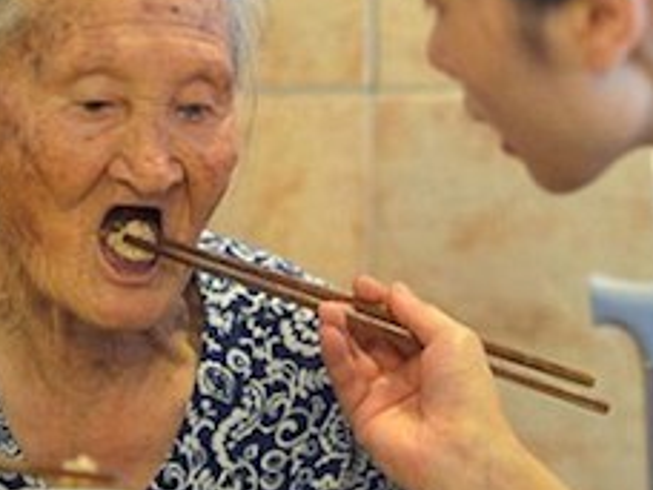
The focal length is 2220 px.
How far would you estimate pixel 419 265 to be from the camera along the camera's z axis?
8.89 feet

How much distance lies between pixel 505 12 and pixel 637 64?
0.32 feet

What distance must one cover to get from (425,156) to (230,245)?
22.9 inches

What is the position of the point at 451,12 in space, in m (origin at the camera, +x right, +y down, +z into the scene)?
(0.09, -0.16, 1.55)

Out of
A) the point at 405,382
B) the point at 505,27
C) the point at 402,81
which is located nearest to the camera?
the point at 505,27

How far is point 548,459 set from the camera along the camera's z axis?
2.77 m

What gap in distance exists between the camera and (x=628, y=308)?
2.52 m

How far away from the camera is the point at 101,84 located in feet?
6.61

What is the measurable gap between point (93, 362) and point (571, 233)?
802 mm

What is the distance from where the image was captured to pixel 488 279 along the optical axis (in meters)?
2.71

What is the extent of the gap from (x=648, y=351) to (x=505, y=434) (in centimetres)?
64

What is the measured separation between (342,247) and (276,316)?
1.87 feet

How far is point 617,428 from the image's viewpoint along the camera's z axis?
2760 millimetres

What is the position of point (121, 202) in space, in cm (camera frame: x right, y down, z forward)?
(-19, -4, 202)

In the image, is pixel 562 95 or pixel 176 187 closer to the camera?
pixel 562 95

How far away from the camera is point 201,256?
6.48 ft

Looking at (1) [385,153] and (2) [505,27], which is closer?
(2) [505,27]

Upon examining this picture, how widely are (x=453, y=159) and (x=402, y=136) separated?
0.07 meters

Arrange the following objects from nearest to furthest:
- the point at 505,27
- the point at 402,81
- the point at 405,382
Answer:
the point at 505,27
the point at 405,382
the point at 402,81

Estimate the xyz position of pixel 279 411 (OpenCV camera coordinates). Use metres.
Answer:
(-0.04, 0.16, 2.10)

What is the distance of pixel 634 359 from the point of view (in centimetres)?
273

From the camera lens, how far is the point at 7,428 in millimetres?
2072

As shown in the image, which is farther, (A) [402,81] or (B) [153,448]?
(A) [402,81]
